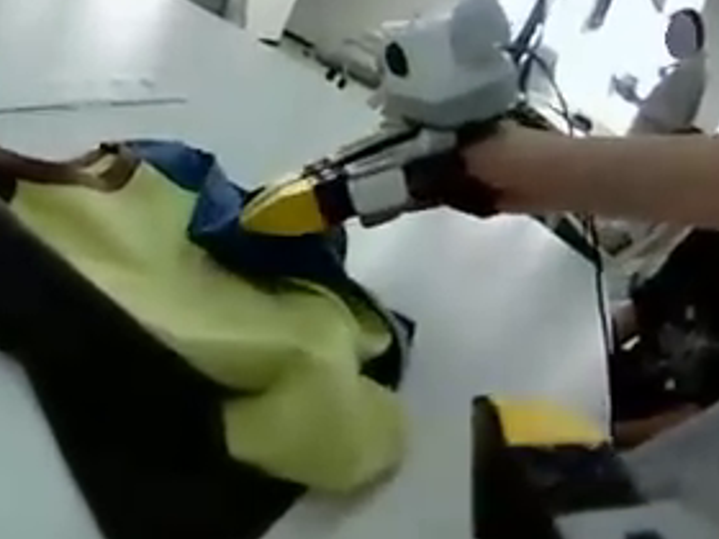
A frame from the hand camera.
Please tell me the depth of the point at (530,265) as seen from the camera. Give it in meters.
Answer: 0.694
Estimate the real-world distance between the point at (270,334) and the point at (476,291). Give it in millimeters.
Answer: 344
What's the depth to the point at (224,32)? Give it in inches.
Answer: 37.1
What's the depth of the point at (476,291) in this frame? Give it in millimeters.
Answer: 549
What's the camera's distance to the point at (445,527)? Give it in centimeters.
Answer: 28.3
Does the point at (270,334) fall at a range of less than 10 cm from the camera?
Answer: No.
